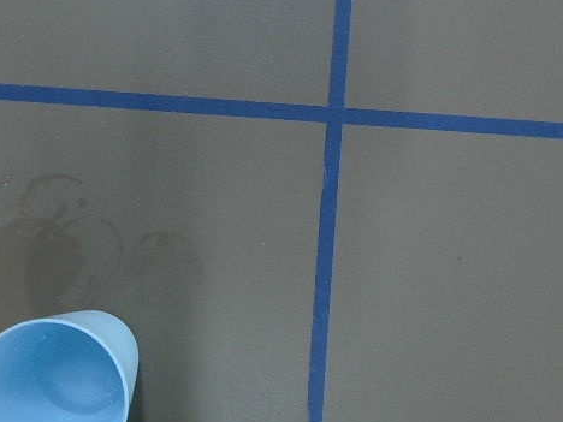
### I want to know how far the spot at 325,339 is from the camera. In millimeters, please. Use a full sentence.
The spot at 325,339 is at a depth of 348 millimeters.

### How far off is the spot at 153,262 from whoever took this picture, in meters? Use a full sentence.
The spot at 153,262 lies at roughly 0.339 meters from the camera.

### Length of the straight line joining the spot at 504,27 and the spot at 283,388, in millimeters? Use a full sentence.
Measured point to point, the spot at 504,27 and the spot at 283,388 are 264 millimeters apart.

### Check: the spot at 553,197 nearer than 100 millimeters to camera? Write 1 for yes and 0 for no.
0

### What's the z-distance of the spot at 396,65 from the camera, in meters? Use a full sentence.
The distance from the camera to the spot at 396,65 is 0.348 meters.

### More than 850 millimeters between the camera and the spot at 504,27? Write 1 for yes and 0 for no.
0

